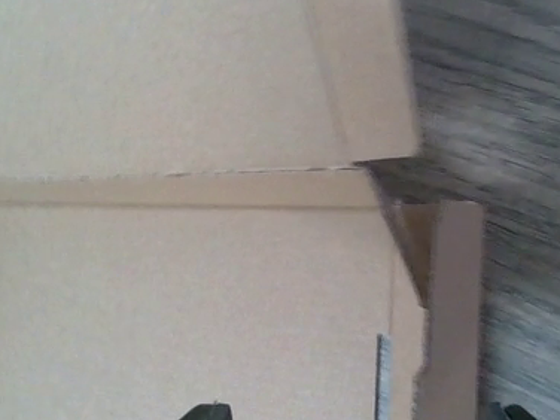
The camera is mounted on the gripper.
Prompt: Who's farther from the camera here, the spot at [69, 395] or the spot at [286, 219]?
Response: The spot at [69, 395]

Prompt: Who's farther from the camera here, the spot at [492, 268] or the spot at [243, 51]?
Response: The spot at [492, 268]

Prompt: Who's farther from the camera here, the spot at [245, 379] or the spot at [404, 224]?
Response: The spot at [245, 379]

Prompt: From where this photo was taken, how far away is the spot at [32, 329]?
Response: 24.4 centimeters

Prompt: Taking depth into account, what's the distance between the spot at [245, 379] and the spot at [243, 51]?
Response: 11.1 centimeters

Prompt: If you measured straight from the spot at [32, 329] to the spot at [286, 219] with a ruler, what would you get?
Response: 12.1 centimeters

